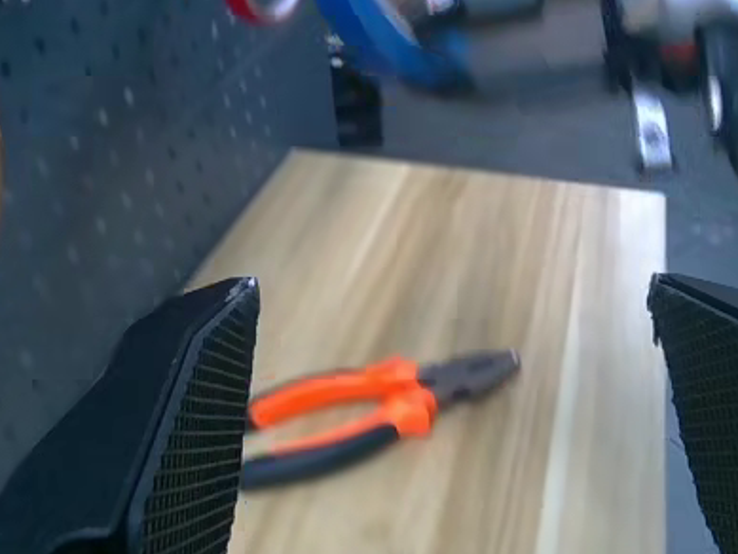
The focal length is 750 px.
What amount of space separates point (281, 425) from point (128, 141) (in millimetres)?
166

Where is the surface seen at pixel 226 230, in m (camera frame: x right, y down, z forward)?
(-0.096, -0.032, 0.508)

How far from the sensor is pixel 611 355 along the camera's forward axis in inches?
15.76

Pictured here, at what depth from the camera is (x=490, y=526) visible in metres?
0.332

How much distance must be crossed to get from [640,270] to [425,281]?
13.0 centimetres

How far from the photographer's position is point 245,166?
0.525m

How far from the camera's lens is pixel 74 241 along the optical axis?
1.192 ft

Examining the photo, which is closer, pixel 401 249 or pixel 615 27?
pixel 615 27

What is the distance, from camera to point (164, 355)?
7.8cm

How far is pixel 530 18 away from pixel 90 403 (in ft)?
0.786

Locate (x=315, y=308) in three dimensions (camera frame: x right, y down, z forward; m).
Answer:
(-0.031, 0.018, 0.445)

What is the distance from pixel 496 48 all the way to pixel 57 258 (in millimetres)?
222

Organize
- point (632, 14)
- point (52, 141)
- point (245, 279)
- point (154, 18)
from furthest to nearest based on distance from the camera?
point (154, 18) → point (52, 141) → point (632, 14) → point (245, 279)

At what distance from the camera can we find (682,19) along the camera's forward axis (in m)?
0.212

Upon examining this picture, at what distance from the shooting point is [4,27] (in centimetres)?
29.4

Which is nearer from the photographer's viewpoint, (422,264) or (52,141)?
(52,141)

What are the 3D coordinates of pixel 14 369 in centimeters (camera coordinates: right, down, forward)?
(-15.7, 4.0, 33.8)

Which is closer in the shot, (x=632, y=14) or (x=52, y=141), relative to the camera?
(x=632, y=14)

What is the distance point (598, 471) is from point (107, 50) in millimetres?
306

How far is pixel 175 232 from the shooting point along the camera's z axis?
450mm

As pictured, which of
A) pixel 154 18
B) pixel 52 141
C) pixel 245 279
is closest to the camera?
pixel 245 279

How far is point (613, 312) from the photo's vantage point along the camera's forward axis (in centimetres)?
42.5

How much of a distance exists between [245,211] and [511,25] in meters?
0.296
